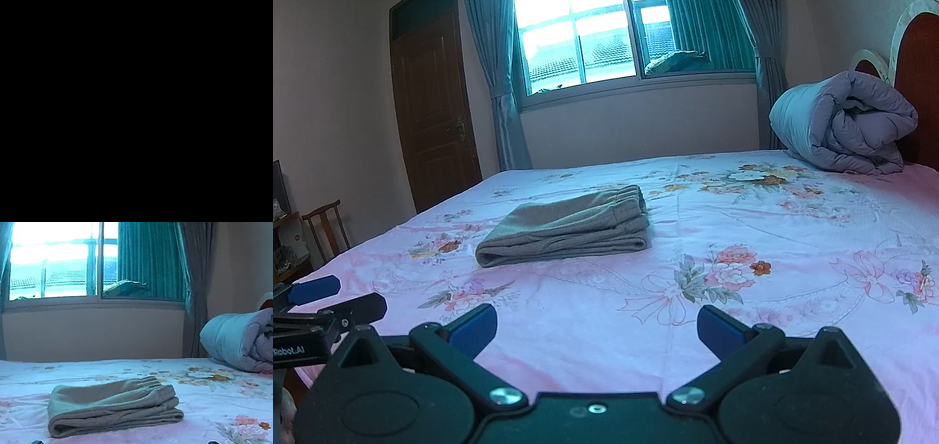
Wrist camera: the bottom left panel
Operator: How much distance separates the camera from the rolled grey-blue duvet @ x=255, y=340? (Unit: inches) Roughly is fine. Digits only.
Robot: 44
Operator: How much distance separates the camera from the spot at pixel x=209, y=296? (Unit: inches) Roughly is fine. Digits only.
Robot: 86
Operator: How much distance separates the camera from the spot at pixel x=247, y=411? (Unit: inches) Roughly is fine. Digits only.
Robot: 23
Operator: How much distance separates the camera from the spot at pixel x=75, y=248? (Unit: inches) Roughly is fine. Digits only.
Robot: 83
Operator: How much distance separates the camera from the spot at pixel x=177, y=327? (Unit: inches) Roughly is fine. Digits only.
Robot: 84
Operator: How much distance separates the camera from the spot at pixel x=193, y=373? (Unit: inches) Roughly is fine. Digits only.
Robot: 42
